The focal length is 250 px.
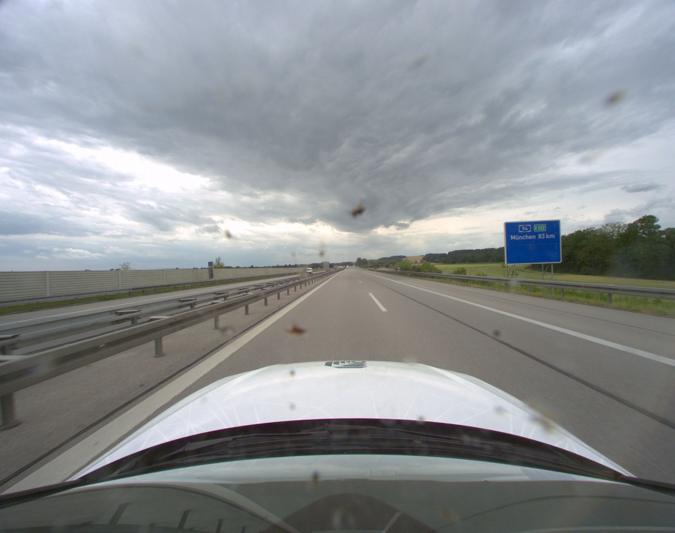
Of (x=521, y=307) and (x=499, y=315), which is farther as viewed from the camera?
(x=521, y=307)

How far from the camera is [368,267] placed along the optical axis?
90.3ft

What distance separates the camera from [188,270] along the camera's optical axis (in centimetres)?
3042

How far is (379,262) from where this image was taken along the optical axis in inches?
1082

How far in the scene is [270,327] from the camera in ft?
21.2

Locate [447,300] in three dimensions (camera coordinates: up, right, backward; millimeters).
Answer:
(-1501, 4539, -10872)

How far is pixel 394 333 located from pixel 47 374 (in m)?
5.20

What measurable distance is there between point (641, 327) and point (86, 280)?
29.0 m

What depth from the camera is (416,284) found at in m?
19.9

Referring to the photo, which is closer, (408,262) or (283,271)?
(408,262)

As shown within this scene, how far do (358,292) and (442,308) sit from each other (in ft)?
21.2

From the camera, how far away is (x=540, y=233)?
16.3 m

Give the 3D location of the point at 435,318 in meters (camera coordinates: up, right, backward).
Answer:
(-1.49, 2.62, -7.12)

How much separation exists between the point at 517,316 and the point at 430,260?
99.9 feet

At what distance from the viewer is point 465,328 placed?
19.6 feet

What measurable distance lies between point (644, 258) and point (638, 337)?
353 ft

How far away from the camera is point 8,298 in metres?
14.5

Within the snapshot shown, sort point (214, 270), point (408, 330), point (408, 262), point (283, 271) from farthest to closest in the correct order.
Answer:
point (283, 271) → point (408, 262) → point (214, 270) → point (408, 330)

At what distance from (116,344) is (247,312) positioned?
5.35 metres

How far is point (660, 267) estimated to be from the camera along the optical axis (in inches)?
2940

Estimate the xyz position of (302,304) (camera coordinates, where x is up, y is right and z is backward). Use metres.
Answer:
(-1.60, -1.66, -10.45)

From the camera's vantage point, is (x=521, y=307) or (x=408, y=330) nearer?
(x=408, y=330)

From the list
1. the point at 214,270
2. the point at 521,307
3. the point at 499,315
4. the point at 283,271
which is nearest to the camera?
the point at 499,315
